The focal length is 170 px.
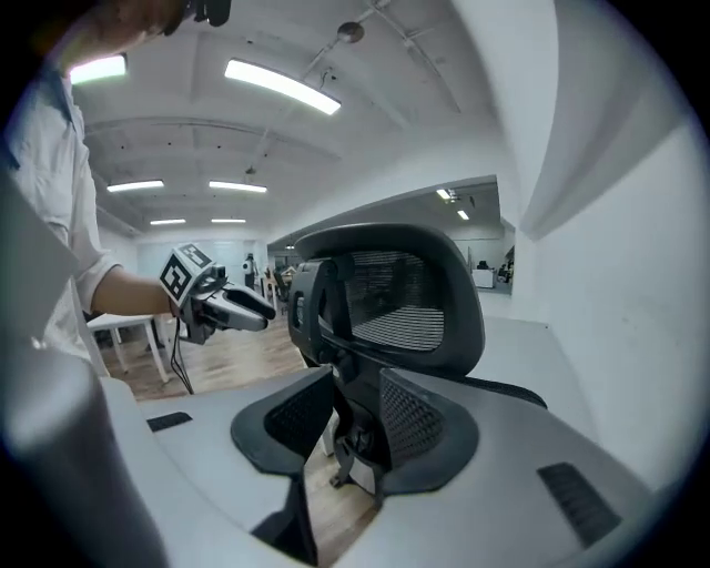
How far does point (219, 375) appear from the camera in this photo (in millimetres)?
1496

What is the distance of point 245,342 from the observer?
243.8cm

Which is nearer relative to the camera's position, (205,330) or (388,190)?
(205,330)

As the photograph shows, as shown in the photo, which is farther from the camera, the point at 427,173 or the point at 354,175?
the point at 354,175

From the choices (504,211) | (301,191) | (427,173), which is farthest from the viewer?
(301,191)

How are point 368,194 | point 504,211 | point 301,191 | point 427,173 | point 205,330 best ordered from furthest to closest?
point 301,191
point 368,194
point 427,173
point 504,211
point 205,330

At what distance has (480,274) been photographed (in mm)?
2158

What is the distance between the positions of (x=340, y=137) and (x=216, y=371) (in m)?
4.176

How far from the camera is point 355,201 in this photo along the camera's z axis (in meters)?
3.010

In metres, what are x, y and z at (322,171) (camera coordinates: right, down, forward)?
(-0.853, -2.766, 3.672)

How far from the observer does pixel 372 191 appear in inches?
106.80

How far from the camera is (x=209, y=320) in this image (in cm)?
21.7

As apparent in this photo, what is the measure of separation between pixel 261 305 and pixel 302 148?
372.6 centimetres

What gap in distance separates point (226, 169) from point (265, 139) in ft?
5.568

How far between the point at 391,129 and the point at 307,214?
9.500 ft

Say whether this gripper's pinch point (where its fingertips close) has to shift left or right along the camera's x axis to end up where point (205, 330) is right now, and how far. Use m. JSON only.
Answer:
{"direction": "left", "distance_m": 0.249}

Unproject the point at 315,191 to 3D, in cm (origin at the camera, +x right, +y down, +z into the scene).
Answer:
(-105.6, -235.4, 393.9)

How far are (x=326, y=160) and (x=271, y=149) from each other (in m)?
1.274

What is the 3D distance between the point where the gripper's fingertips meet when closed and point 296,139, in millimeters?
3777

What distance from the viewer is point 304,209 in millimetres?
4395

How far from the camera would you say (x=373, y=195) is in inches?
106.31

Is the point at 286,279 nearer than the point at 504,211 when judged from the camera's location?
No

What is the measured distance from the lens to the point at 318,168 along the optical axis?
12.228 ft

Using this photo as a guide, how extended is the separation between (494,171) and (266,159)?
4.345 meters

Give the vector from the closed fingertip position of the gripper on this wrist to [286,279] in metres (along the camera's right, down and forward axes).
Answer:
(-1.569, -0.136, 3.507)

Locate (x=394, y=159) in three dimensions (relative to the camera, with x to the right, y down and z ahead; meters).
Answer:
(0.612, -2.007, 2.328)

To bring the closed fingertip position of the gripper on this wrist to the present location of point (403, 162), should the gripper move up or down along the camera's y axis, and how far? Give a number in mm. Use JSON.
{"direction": "up", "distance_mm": 1919}
